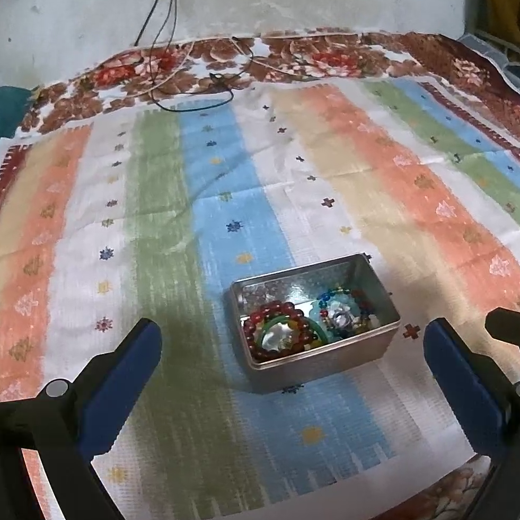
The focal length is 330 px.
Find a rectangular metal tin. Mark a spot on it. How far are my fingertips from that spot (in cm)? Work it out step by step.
Where the fingertips would meet: pixel (291, 317), depth ≈ 13.1 cm
Rectangular metal tin: pixel (324, 357), depth ≈ 26.8 cm
Forward = object depth - fingertip depth = 26.8 - 13.1 = 13.7 cm
Right of the fingertips ≈ 2.8 cm
Down from the fingertips ≈ 7.4 cm
Distance = sqrt(forward^2 + right^2 + down^2) = sqrt(13.7^2 + 2.8^2 + 7.4^2) = 15.8 cm
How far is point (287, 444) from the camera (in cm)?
24.6
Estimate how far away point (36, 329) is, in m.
0.302
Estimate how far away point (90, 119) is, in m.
0.682
